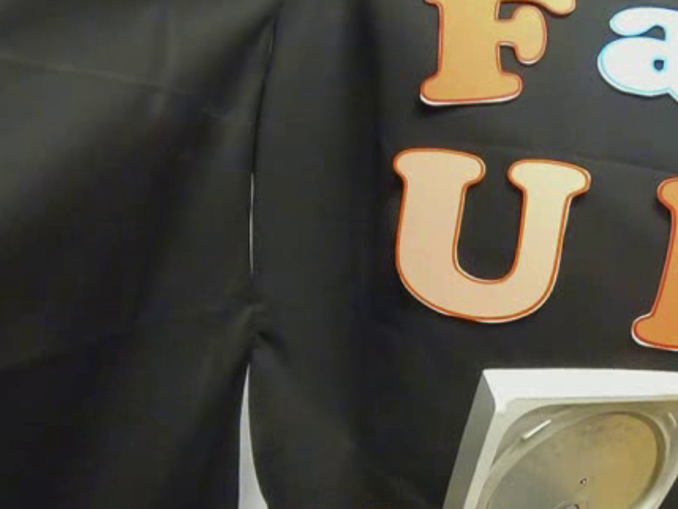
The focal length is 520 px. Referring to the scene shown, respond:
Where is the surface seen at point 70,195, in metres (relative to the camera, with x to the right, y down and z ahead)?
(-0.346, -0.094, 0.579)

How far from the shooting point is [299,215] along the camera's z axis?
946 millimetres

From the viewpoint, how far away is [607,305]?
2.293ft

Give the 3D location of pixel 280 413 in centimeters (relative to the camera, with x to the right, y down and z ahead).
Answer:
(-12.5, 34.7, 94.7)

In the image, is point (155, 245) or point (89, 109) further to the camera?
point (155, 245)

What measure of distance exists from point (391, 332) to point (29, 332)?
1.974 feet

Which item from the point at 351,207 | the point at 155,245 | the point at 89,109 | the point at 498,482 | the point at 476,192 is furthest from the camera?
the point at 351,207

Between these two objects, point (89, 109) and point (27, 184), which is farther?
point (89, 109)

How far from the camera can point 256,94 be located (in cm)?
95.0

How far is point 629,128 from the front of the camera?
698 millimetres

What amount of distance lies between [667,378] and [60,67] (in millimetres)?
771

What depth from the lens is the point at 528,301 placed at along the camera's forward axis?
0.756 meters

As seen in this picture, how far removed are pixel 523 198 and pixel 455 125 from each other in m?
0.188

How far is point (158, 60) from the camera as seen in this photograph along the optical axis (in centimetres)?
69.8

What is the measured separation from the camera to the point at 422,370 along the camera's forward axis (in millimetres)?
850

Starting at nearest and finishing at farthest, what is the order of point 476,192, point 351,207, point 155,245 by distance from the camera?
point 155,245 → point 476,192 → point 351,207

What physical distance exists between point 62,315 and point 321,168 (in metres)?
0.548

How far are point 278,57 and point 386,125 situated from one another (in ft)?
0.971

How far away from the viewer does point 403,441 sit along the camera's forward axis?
34.22 inches

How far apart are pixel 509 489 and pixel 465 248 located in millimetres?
530

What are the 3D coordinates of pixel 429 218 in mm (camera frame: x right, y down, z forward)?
(149, -69, 842)

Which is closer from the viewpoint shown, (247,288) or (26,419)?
(26,419)

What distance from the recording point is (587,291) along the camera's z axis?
2.345 ft
